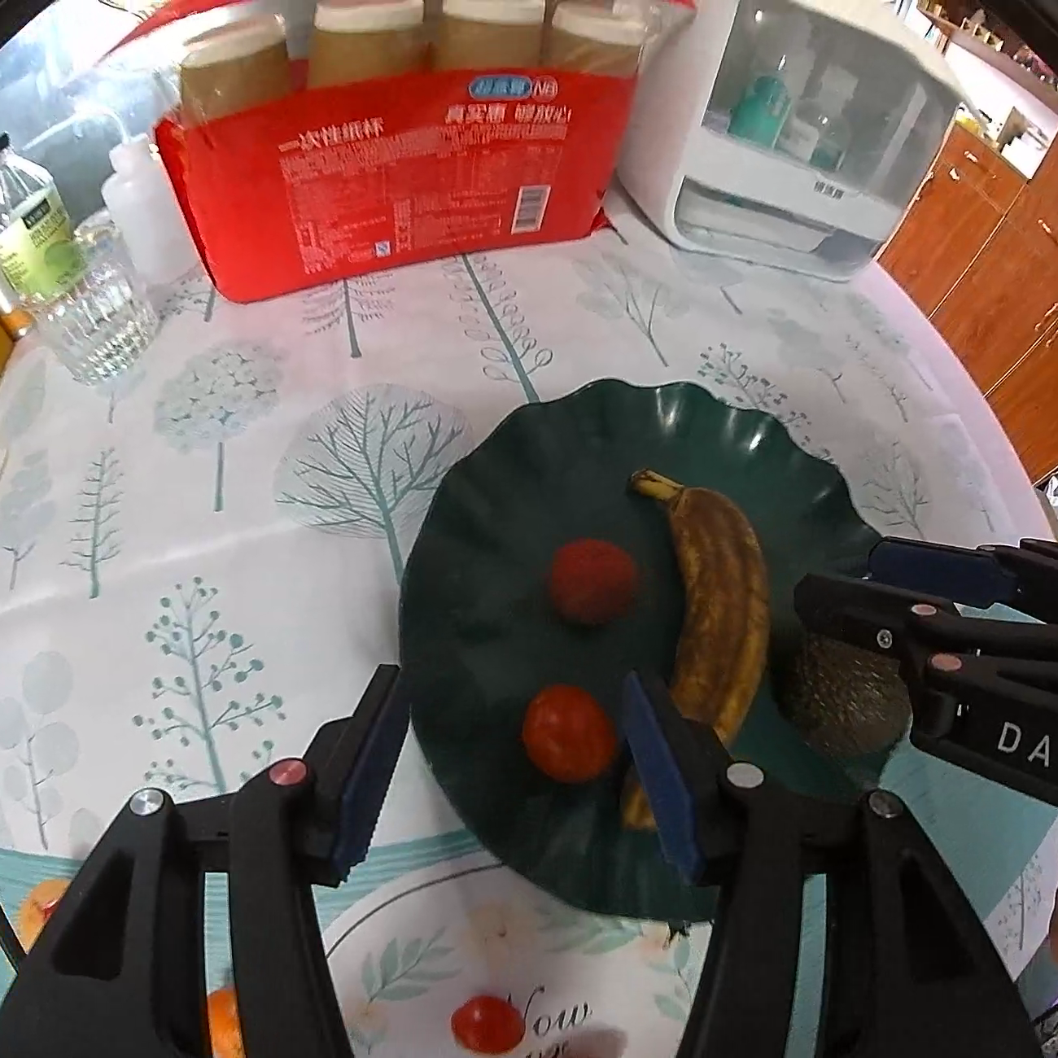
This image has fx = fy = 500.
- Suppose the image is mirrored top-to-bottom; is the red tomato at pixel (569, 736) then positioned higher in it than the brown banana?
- Yes
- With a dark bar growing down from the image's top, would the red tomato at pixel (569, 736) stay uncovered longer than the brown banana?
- Yes
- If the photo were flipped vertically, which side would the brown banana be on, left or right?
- Right
